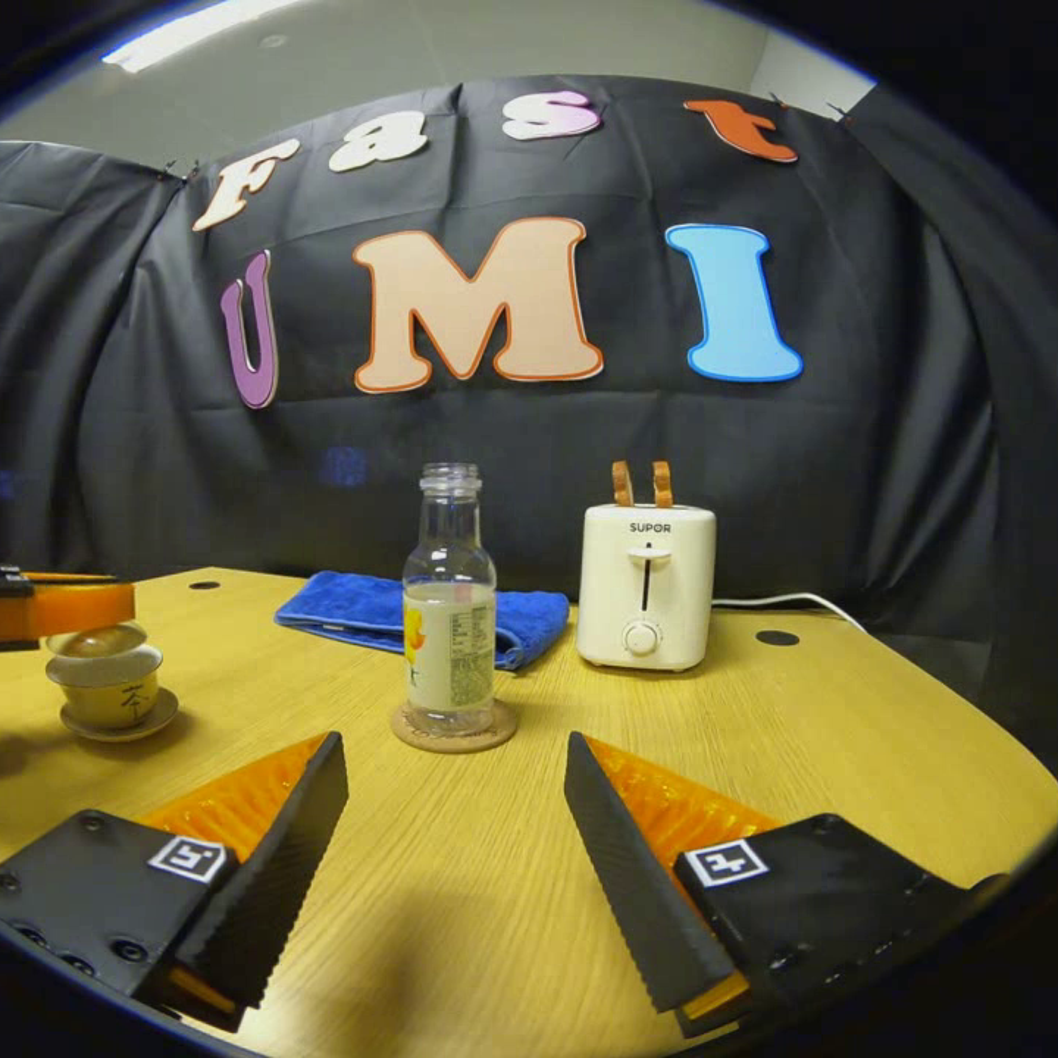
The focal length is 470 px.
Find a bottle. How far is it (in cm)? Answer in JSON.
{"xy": [445, 567], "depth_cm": 27.8}
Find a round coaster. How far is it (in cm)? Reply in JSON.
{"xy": [445, 744], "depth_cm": 28.1}
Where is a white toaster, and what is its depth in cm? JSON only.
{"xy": [648, 553], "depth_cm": 36.8}
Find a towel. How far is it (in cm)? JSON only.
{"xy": [347, 604], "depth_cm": 53.3}
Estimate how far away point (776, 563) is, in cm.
53.3
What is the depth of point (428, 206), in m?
0.579
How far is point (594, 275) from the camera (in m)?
0.532
